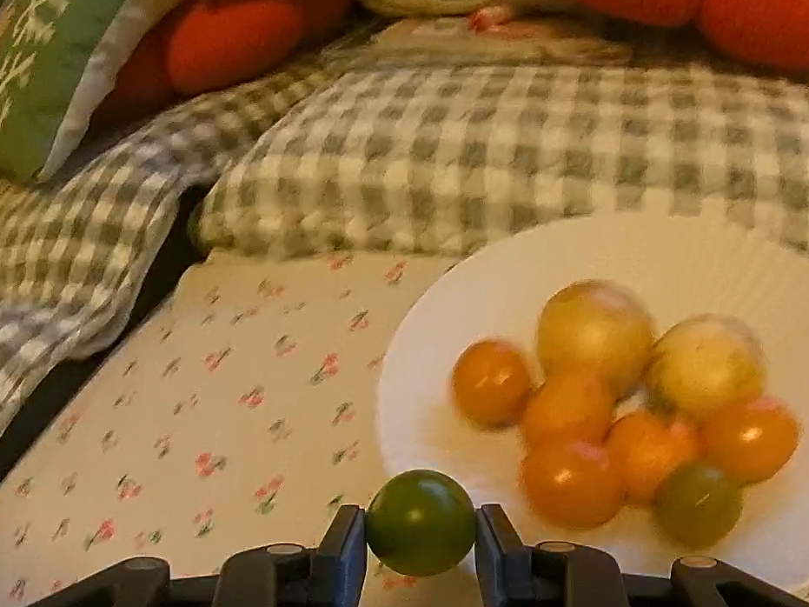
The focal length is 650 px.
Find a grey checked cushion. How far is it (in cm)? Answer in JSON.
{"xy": [407, 158], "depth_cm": 37.3}
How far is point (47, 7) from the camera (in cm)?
40.8
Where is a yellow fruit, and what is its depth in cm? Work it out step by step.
Location: (595, 323)
Edges: (539, 317), (651, 352)
Span in the image = √((651 − 539)² + (352 − 317)²) = 117 px
Actual span ≈ 4.9 cm
Depth = focal length × actual span ÷ span in the image = 650 × 4.9 ÷ 117 = 27.2 cm
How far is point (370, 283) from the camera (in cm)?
37.8
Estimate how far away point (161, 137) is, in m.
0.448
